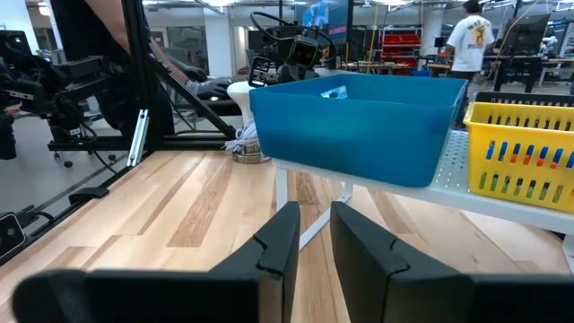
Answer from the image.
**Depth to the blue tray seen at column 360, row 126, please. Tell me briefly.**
The depth is 23.8 centimetres.

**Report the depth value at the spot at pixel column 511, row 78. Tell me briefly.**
The camera is 397.1 centimetres from the spot at pixel column 511, row 78.

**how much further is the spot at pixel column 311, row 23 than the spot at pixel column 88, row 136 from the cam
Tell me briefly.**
Roughly 43.7 centimetres.

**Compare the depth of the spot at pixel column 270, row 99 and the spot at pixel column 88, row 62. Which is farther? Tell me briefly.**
My answer is the spot at pixel column 88, row 62.

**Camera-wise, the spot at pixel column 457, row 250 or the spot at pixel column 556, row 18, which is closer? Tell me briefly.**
The spot at pixel column 457, row 250 is closer to the camera.

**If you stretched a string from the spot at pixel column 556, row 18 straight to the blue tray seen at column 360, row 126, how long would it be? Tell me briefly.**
It comes to 496.7 centimetres.

